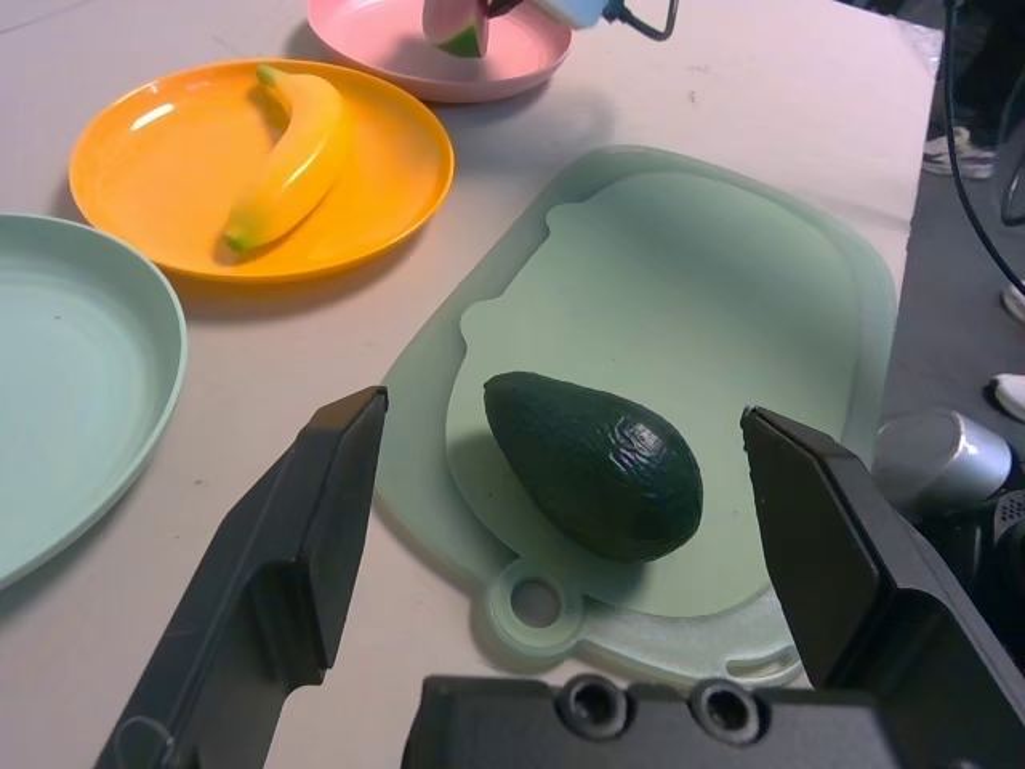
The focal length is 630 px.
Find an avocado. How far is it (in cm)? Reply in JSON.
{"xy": [602, 465], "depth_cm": 21.6}
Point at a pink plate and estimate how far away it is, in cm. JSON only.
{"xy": [375, 32], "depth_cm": 47.9}
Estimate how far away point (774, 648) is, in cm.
23.5
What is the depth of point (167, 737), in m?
0.060
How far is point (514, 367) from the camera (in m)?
0.305
